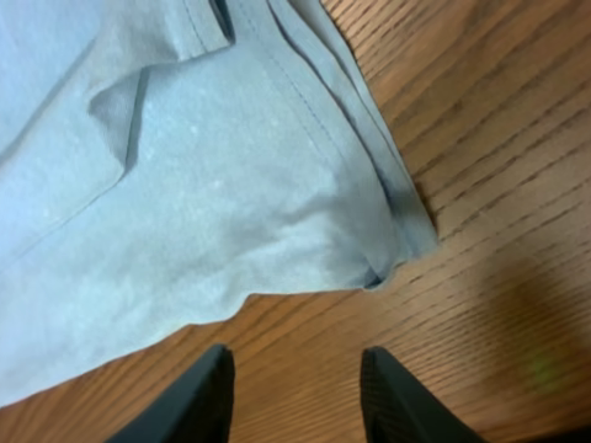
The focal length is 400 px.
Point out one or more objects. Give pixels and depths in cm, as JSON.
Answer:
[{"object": "shirt", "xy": [385, 240], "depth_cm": 16.6}]

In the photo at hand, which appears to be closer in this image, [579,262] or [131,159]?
[579,262]

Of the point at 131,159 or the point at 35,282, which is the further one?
the point at 35,282

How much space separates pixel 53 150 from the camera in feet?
0.640

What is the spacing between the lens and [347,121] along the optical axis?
0.504 ft

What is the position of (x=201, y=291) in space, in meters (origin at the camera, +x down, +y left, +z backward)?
(0.035, 0.048, -0.201)

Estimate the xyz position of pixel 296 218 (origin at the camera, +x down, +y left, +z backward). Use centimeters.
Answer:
(-0.1, 0.0, -17.0)

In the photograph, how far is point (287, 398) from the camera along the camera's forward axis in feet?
0.806

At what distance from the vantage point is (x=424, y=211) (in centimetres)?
16.6

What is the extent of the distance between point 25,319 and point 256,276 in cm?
18.2

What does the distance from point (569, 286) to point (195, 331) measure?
0.193 metres

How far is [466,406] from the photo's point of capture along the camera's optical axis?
0.214 meters

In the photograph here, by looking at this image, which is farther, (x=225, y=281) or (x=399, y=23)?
(x=225, y=281)

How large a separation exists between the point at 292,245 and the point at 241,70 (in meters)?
0.074

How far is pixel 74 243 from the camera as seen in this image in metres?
0.218

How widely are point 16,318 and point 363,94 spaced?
0.264 meters

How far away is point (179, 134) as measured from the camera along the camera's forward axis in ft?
0.569

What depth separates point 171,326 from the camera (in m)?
0.220
